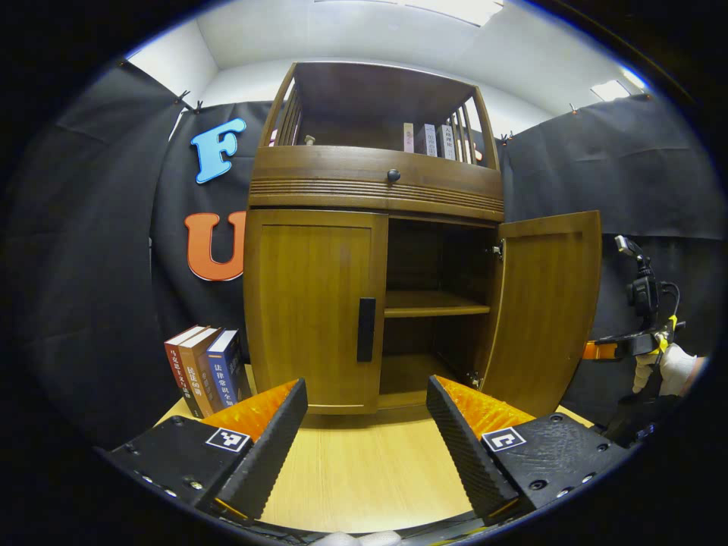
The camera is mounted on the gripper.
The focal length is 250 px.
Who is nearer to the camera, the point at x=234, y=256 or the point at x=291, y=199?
The point at x=291, y=199.

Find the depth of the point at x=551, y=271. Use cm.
35.8 cm.

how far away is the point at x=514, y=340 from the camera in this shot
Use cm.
45.2 cm.

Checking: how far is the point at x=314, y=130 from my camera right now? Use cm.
79.4 cm.

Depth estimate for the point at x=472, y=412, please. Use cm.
9.6 cm.

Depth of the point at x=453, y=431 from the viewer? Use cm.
9.2 cm.

